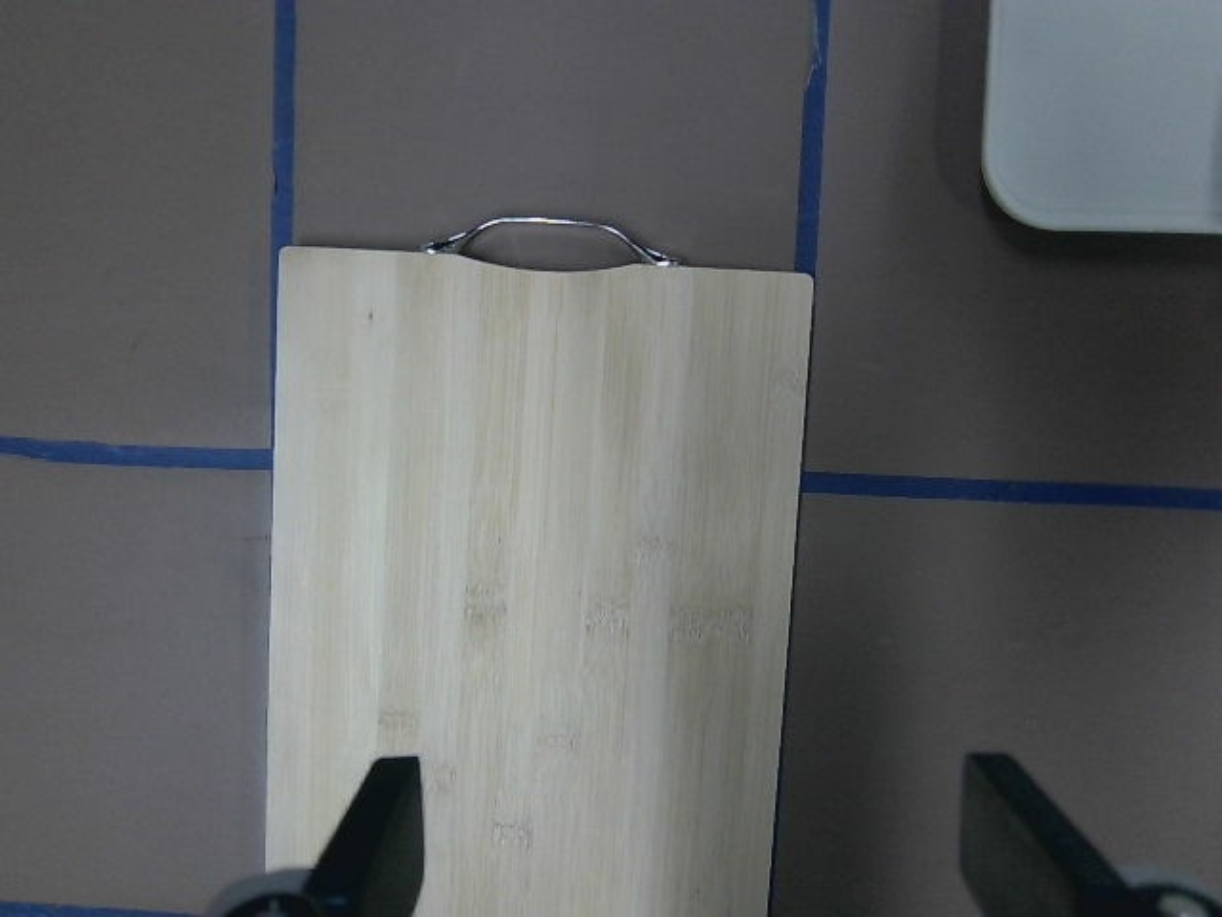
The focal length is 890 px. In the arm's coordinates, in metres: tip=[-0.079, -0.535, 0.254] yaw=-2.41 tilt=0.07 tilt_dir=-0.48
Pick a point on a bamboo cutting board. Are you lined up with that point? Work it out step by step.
Bamboo cutting board: pixel (537, 467)
Spot straight below the gripper: (661, 560)
Gap right in the image ≈ -0.056 m
Gap up in the image ≈ 0.045 m
Image right, in the arm's axes = (cos(yaw), sin(yaw)) = (cos(-2.41), sin(-2.41)) = (-0.744, -0.668)
Image up, in the arm's axes = (-sin(yaw), cos(yaw)) = (0.668, -0.744)
Move = gap right × image right + gap up × image up = -0.056 × (-0.744, -0.668) + 0.045 × (0.668, -0.744) = (0.072, 0.004) m
New position = tip + move = (-0.079, -0.535) + (0.072, 0.004) = (-0.007, -0.531) m
Distance to move = √(0.072² + 0.004²) = 0.072 m
Lined up (within 0.02 m)? 0.072 ≥ 0.02, so no
